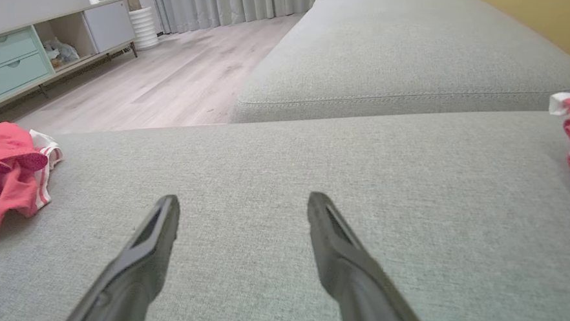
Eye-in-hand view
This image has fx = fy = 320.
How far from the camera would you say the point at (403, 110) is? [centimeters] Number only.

49.2

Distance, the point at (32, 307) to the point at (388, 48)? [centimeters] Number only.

60.1

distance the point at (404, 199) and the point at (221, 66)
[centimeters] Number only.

202.1

